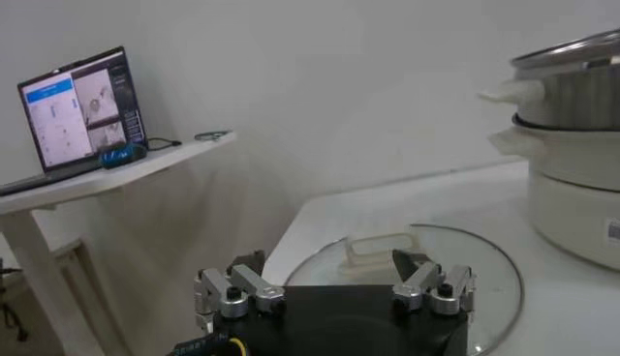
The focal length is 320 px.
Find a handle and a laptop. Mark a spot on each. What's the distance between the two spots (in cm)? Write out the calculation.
Handle: at (515, 92), depth ≈ 32.9 cm
Laptop: at (80, 102), depth ≈ 79.8 cm
Offset across the image ≈ 80.8 cm
Depth offset = 79.8 − 32.9 = 46.9 cm
Distance = √(offset across the image² + depth offset²) = √(80.8² + 46.9²) = 93.4 cm
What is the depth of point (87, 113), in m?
0.799
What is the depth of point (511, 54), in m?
0.619
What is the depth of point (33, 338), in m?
1.046
